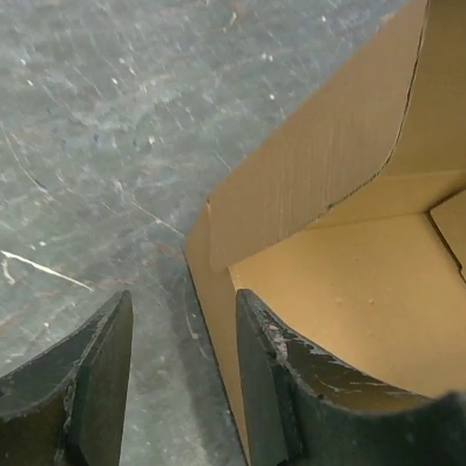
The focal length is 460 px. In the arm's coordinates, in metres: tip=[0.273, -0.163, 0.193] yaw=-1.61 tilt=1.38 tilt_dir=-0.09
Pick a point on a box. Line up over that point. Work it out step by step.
Box: at (355, 278)
Where the gripper would land: (119, 395)
Gap right in the picture ≈ 0.184 m
Gap up in the picture ≈ 0.094 m
Picture right, in the arm's axes = (cos(yaw), sin(yaw)) = (cos(-1.61), sin(-1.61)) = (-0.039, -0.999)
Picture up, in the arm's axes = (-sin(yaw), cos(yaw)) = (0.999, -0.039)
Move = gap right × picture right + gap up × picture up = 0.184 × (-0.039, -0.999) + 0.094 × (0.999, -0.039) = (0.087, -0.187) m
Target = tip + move = (0.273, -0.163) + (0.087, -0.187) = (0.360, -0.350) m
Distance to move = √(0.087² + (-0.187)²) = 0.206 m
Lined up before moving (within 0.02 m)? 0.206 ≥ 0.02, so no
